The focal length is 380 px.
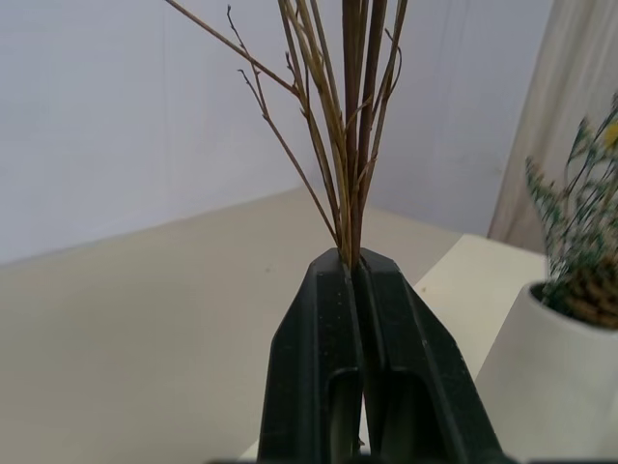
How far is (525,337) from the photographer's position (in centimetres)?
21.2

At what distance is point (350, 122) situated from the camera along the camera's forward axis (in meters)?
0.08

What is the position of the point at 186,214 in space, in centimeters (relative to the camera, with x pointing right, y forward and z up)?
(-21.6, 67.1, 3.6)

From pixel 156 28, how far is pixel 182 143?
168 mm

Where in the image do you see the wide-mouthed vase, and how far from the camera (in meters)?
(554, 377), 0.206 meters

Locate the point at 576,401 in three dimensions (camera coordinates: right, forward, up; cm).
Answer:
(15.0, 21.0, -9.4)

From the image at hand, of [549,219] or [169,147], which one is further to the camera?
[169,147]

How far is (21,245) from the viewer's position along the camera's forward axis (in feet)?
1.55

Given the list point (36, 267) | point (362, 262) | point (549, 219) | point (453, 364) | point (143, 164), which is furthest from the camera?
point (143, 164)

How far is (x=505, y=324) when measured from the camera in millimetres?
227

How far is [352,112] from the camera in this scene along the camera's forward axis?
0.08 m

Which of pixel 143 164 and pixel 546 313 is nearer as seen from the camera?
pixel 546 313

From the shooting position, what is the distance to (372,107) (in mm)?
80

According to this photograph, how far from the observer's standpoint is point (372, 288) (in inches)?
2.91

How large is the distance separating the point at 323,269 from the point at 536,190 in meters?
0.19

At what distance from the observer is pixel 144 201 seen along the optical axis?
59.3cm

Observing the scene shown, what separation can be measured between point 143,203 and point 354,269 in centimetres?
57.6

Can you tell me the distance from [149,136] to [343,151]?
1.824 ft
